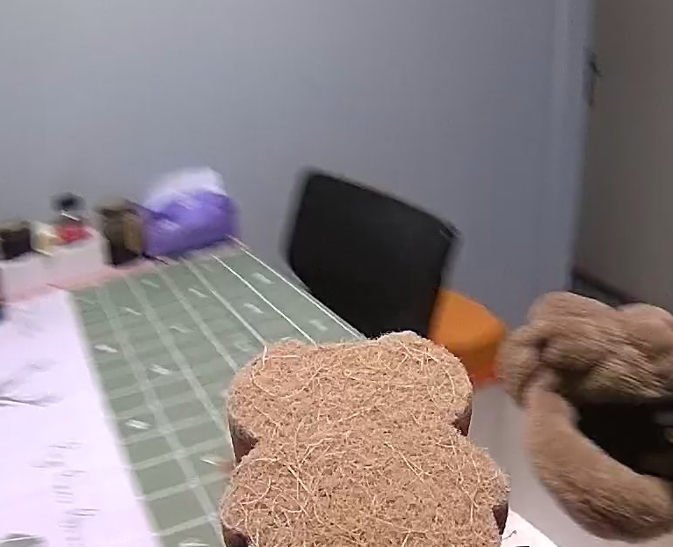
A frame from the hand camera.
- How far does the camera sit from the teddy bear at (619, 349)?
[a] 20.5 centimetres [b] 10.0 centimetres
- [a]
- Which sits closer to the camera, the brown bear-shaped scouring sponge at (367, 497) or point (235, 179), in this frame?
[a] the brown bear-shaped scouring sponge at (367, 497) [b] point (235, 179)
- [a]
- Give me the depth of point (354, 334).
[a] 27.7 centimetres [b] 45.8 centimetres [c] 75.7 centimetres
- [c]
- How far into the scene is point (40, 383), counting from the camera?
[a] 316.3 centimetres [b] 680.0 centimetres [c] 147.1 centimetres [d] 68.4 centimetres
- [d]
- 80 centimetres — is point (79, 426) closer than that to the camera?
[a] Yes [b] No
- [a]
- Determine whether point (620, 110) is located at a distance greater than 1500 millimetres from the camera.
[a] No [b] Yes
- [b]
